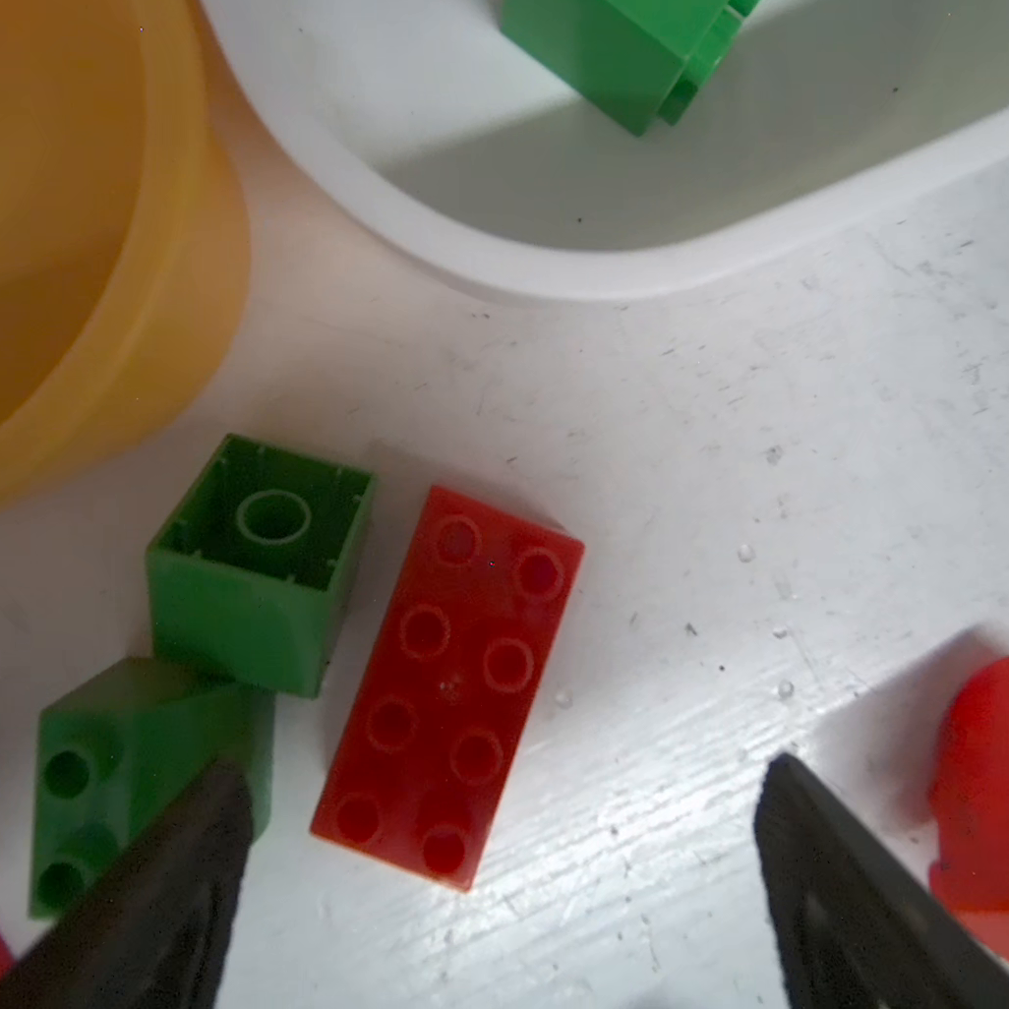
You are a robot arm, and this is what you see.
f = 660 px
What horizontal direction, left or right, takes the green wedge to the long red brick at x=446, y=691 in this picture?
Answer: right
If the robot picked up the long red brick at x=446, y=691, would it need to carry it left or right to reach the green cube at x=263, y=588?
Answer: left
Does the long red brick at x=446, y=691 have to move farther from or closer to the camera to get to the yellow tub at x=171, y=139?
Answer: closer
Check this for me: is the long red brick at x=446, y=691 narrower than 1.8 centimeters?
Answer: nope
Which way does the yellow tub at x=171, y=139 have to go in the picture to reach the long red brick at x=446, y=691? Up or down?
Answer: down
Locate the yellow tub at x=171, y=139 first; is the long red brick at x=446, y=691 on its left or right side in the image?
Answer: right
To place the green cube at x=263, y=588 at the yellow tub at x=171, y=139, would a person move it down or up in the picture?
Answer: up
